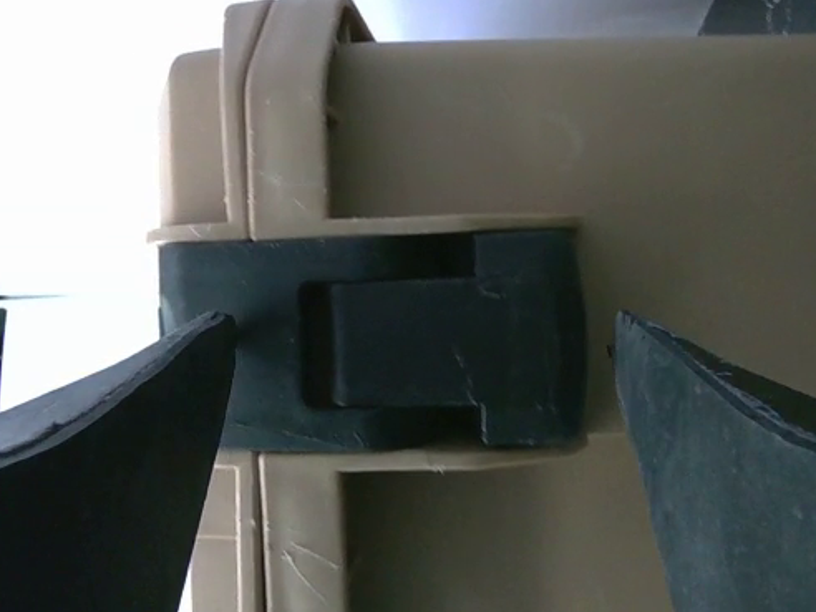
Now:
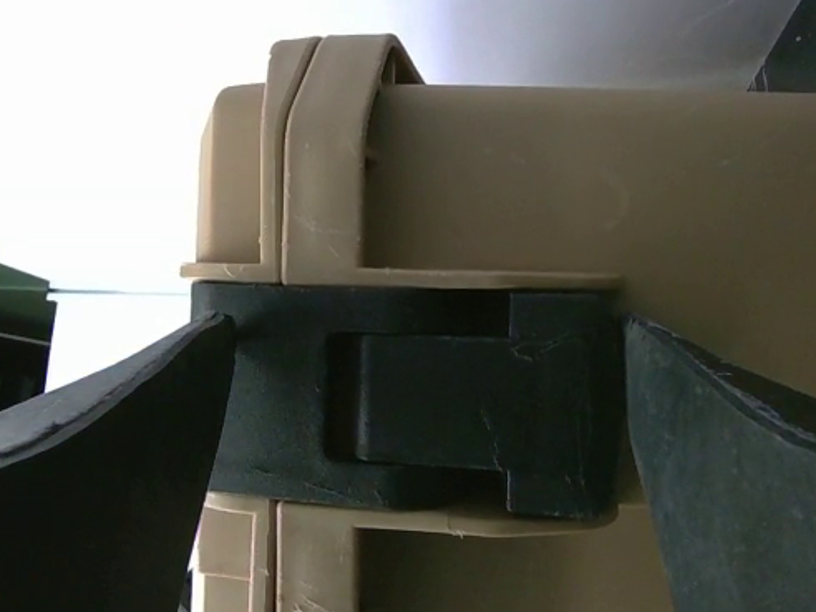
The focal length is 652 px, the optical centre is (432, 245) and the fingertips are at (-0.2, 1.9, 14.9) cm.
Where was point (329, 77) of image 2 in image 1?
[285, 36]
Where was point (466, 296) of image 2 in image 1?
[433, 239]
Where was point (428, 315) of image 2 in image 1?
[397, 260]
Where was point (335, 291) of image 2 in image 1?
[305, 243]
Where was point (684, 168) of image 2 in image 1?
[631, 106]
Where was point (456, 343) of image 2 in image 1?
[426, 285]
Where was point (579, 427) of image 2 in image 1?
[547, 356]
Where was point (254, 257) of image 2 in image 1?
[221, 216]
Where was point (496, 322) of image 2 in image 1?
[463, 263]
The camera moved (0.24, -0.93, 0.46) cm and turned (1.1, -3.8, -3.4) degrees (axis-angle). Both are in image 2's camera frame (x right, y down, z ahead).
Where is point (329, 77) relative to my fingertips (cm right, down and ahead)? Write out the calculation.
In image 1: (285, 36)
Lens distortion: small
With the camera's turn undone = (285, 36) rotated by (-1.1, 3.8, 3.4) degrees = (343, 45)
Parallax in y = 45 - 77 = -32 px
Pixels from centre = 45 - 245 = -200 px
Depth = (focal length · move down - pixels from centre · move ahead) / parallax = (652 · (-0.93) - (-200) · 0.46) / (-32) = (-606.36 - (-92)) / (-32) = -514.36 / (-32) = 16.1 cm
Right of the camera = (x - centre x) · depth / focal length = (329 - 432) · 16.1 / 652 = -2.5 cm
Down from the camera = (y - centre y) · depth / focal length = (77 - 245) · 16.1 / 652 = -4.1 cm
Offset = (right, down, depth) - fingertips = (-2.5, -4.1, 16.1) - (-0.2, 1.9, 14.9) = (-2.3, -6.0, 1.2) cm
Between the fingers? no
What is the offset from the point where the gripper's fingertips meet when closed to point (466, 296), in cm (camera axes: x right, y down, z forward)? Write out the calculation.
In image 1: (433, 239)
Lens distortion: small
With the camera's turn undone = (433, 239) rotated by (-1.1, 3.8, 3.4) degrees = (476, 253)
Parallax in y = 253 - 296 = -43 px
Pixels from centre = 253 - 245 = 8 px
Depth = (focal length · move down - pixels from centre · move ahead) / parallax = (652 · (-0.93) - 8 · 0.46) / (-43) = (-606.36 - 3.68) / (-43) = -610.04 / (-43) = 14.2 cm
Right of the camera = (x - centre x) · depth / focal length = (466 - 432) · 14.2 / 652 = 0.7 cm
Down from the camera = (y - centre y) · depth / focal length = (296 - 245) · 14.2 / 652 = 1.1 cm
Offset = (right, down, depth) - fingertips = (0.7, 1.1, 14.2) - (-0.2, 1.9, 14.9) = (0.9, -0.8, -0.7) cm
Between the fingers? maybe
